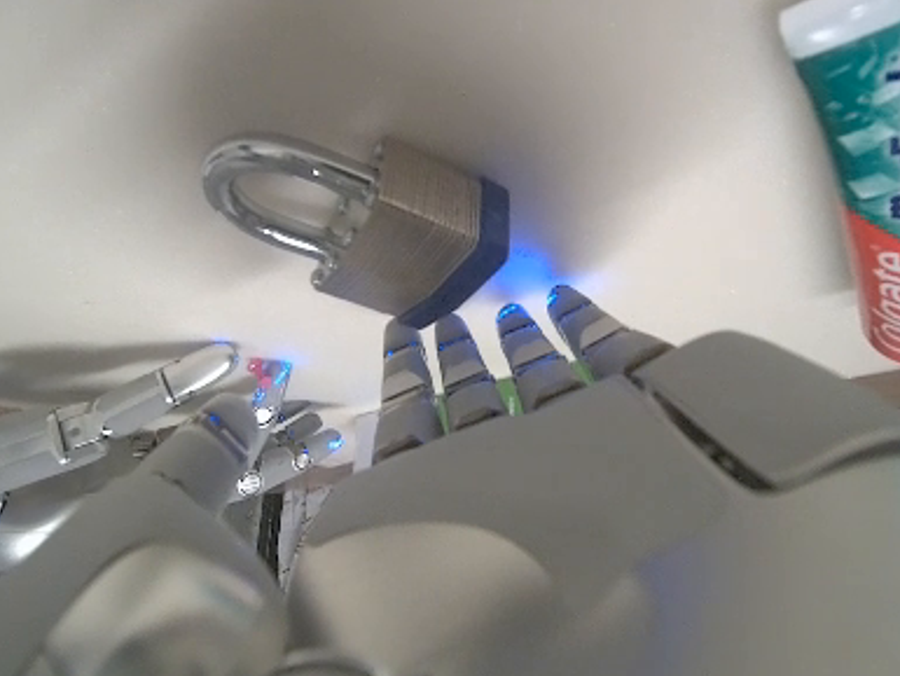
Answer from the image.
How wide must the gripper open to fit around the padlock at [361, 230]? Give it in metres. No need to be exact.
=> 0.04 m
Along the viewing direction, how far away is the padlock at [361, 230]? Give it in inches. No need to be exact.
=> 5 in
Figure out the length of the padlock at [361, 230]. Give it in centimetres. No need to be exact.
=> 7 cm
